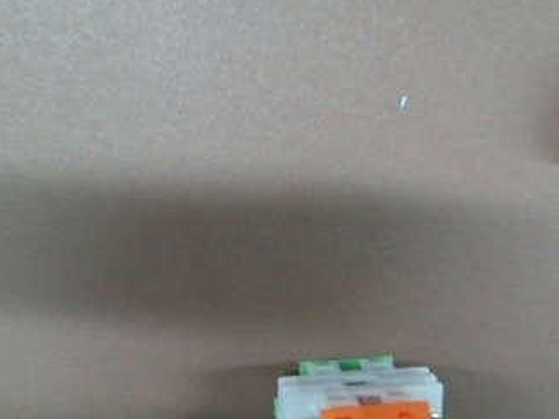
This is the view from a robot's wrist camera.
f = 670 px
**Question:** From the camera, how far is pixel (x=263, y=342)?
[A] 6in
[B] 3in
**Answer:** A

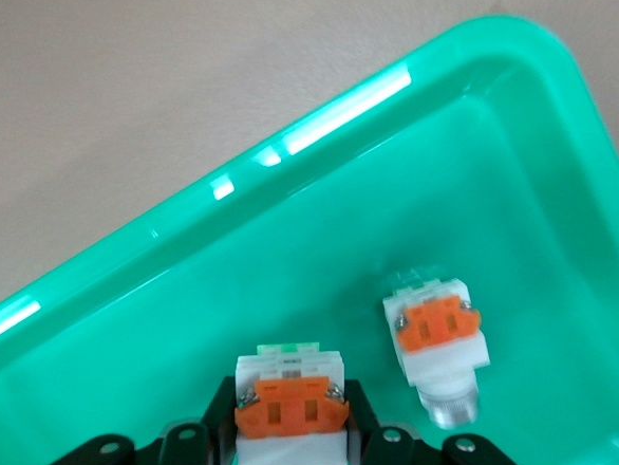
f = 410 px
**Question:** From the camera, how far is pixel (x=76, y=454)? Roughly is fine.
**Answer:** 4in

